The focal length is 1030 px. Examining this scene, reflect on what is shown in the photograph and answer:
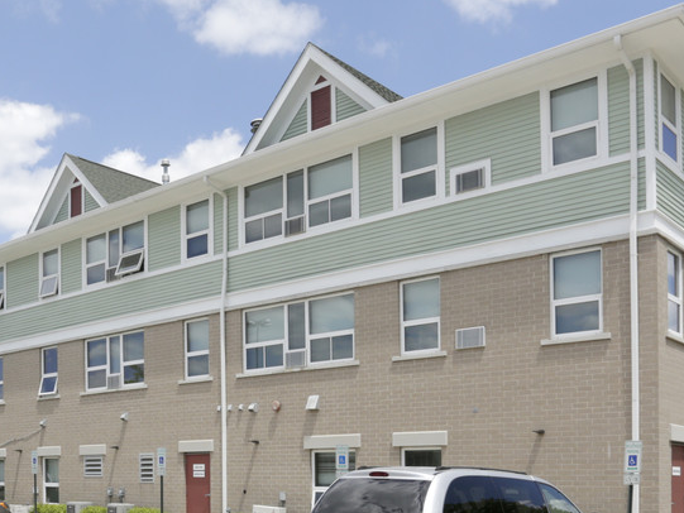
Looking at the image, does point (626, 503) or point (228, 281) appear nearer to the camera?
point (626, 503)

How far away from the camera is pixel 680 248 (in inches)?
726

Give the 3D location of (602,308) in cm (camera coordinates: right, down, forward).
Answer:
(440, 89, 1770)

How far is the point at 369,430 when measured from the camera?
68.2 feet

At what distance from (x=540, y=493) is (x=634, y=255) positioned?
6.73 meters

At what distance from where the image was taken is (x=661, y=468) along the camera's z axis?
16940 mm

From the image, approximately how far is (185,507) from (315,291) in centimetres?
686

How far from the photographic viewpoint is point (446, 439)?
19444 millimetres

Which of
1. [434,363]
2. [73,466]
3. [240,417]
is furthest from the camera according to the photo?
[73,466]

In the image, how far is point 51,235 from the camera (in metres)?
30.6

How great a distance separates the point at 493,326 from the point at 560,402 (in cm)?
194

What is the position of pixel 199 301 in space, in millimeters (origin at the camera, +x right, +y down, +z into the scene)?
(-3561, 1118, 25358)

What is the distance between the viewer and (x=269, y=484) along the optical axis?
2278 cm

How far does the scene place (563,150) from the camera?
18695 mm

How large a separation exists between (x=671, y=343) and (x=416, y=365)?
4822 mm

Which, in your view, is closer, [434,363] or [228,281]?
[434,363]

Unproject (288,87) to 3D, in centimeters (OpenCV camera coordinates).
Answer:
(-126, -399, 2426)

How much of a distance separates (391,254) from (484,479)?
10306 millimetres

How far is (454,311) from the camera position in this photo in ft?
64.8

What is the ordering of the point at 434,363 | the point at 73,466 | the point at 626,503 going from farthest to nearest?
1. the point at 73,466
2. the point at 434,363
3. the point at 626,503

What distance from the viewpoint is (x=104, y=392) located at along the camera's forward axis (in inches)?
1106

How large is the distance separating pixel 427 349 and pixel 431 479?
9765mm
